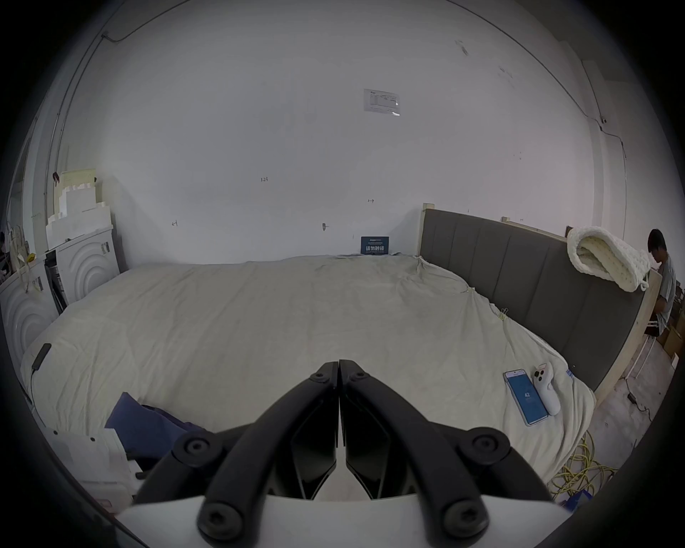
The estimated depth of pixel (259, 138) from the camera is 90.9 cm.
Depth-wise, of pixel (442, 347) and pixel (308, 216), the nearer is pixel (442, 347).
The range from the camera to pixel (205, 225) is 103.1 cm.
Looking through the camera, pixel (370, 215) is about 116.9 cm away.
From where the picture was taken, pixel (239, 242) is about 110.4 cm away.
